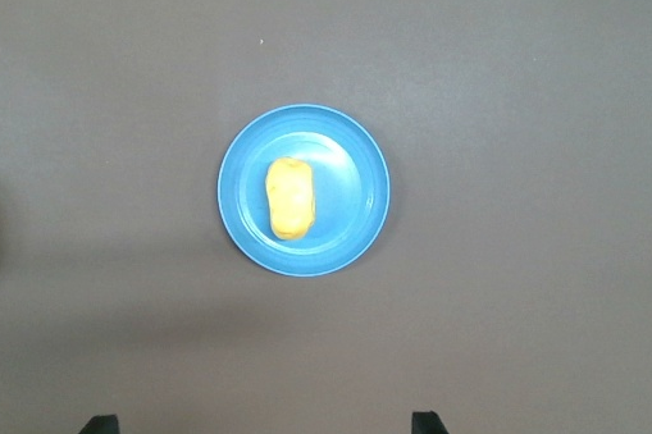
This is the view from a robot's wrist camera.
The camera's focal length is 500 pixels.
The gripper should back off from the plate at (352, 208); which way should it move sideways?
left
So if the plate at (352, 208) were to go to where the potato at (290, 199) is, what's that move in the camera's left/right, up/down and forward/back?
0.073 metres to the left, 0.007 metres up, 0.046 metres back
